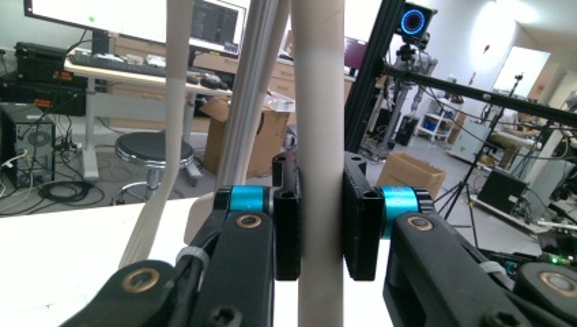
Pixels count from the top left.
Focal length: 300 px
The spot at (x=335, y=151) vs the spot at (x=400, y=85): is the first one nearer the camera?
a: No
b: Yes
b
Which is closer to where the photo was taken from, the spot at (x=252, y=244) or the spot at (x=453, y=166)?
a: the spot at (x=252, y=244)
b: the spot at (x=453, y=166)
a
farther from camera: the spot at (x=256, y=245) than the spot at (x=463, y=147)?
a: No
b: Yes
a
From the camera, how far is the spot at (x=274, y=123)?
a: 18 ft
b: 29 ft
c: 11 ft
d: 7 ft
d
